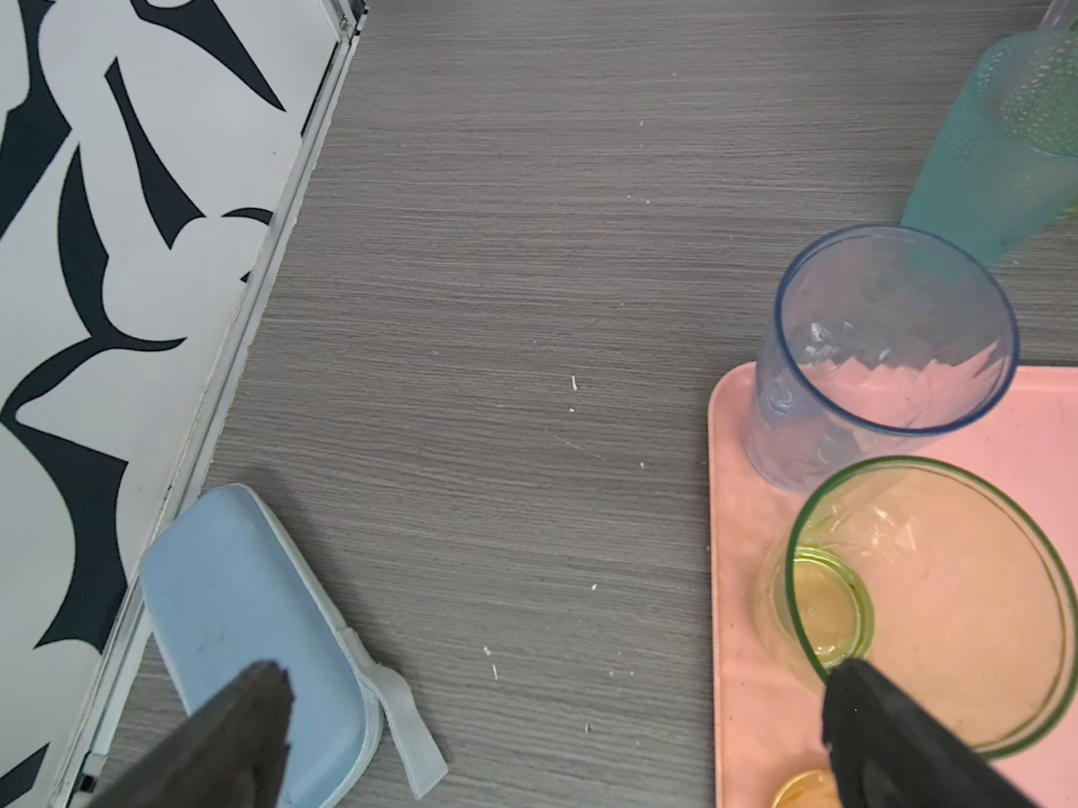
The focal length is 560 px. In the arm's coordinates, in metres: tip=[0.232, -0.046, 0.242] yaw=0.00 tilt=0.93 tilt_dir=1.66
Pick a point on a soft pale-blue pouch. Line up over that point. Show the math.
Soft pale-blue pouch: at (252, 634)
Where the gripper would land: (600, 677)
Error right in the image: about -0.183 m
Error up in the image: about 0.021 m
Image right, in the arm's axes = (cos(yaw), sin(yaw)) = (cos(0.00), sin(0.00)) = (1.000, 0.000)
Image up, in the arm's axes = (-sin(yaw), cos(yaw)) = (0.000, 1.000)
Move = error right * image right + error up * image up = -0.183 * (1.000, 0.000) + 0.021 * (0.000, 1.000) = (-0.183, 0.021) m
Goal = tip + move = (0.232, -0.046) + (-0.183, 0.021) = (0.049, -0.025) m
Length of the move = sqrt((-0.183)^2 + 0.021^2) = 0.184 m
Already lined up (within 0.02 m)? 0.184 >= 0.02, so no
